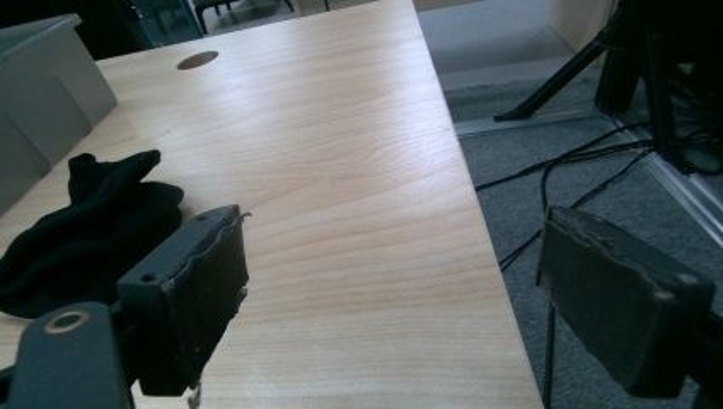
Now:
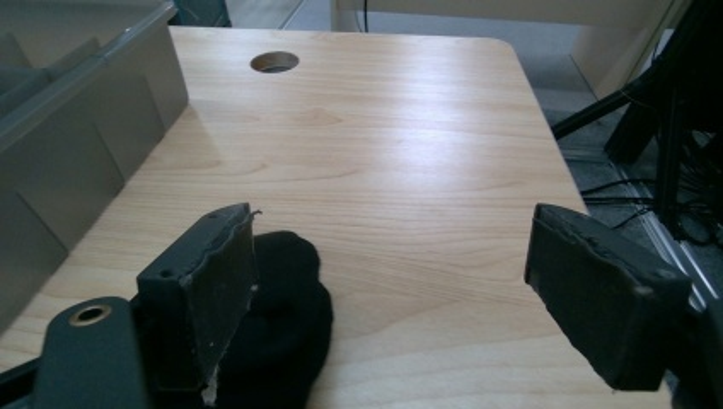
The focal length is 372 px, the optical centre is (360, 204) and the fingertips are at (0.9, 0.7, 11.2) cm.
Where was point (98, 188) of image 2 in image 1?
[18, 169]
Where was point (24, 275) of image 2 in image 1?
out of view
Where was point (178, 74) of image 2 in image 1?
[98, 77]
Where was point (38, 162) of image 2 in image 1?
out of view
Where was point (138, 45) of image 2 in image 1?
[40, 47]
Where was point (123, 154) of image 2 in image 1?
[47, 143]
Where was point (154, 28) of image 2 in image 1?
[56, 33]
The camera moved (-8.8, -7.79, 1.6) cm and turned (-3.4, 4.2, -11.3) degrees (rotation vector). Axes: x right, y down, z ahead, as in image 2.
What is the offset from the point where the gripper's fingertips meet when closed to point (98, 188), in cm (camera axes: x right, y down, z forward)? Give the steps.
Match in image 1: (18, 169)
Lens distortion: small
With the camera's turn undone = (18, 169) rotated by (3.4, -4.2, 11.3) degrees = (-24, 68)
Disparity in x = -24 - 98 = -122 px
Pixels from centre = -24 - 360 = -384 px
Depth = (focal length · move right - pixels from centre · move ahead) / disparity = (372 · (-8.8) - (-384) · 1.6) / (-122) = (-3273.6 - (-614.4)) / (-122) = -2659.2 / (-122) = 21.8 cm
Right of the camera ≈ -15.6 cm
Down from the camera ≈ -0.9 cm
Offset = (right, down, depth) - fingertips = (-15.6, -0.9, 21.8) - (0.9, 0.7, 11.2) = (-16.5, -1.6, 10.6) cm
If I closed now, would that point be between the fingertips? no
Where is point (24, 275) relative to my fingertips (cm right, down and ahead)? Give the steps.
Match in image 1: out of view, so can't triangulate
Depth by eye ≈ 18.0 cm
Right of the camera ≈ -16.4 cm
Down from the camera ≈ 3.5 cm
Offset = (right, down, depth) - fingertips = (-16.4, 3.5, 18.0) - (0.9, 0.7, 11.2) = (-17.3, 2.8, 6.8) cm
If I closed now, would that point be between the fingertips? no
